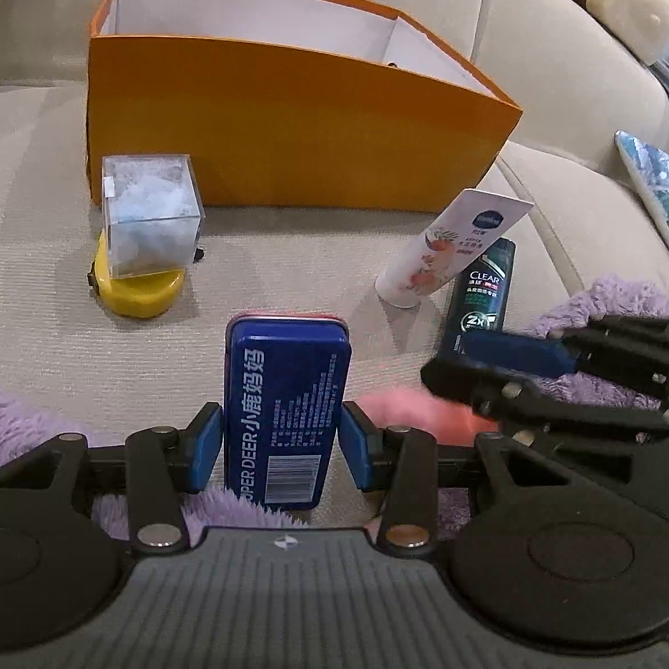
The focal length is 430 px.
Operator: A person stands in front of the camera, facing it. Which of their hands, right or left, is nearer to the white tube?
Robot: Left.
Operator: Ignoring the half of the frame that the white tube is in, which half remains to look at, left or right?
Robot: Left.
